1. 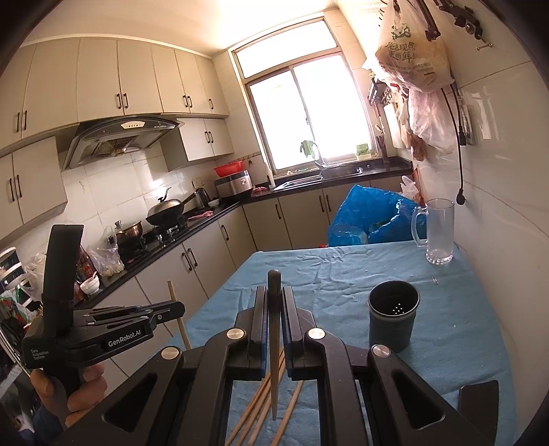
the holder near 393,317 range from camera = 0.23 metres
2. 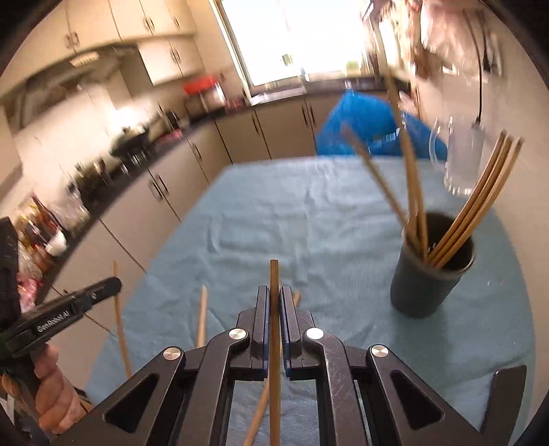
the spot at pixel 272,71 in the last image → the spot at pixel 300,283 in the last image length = 2.07 metres
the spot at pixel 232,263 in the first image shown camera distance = 1.66 metres
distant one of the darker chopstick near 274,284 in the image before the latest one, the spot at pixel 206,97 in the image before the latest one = the spot at pixel 206,97 in the image before the latest one
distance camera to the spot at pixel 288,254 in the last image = 0.32 metres
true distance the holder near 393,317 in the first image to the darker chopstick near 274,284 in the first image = 0.22 metres
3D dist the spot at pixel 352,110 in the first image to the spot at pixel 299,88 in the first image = 0.59 metres
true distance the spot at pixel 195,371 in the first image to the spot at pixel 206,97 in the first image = 2.30 metres
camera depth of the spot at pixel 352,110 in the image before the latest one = 1.67 metres
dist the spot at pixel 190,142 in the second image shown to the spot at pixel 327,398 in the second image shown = 1.48 metres
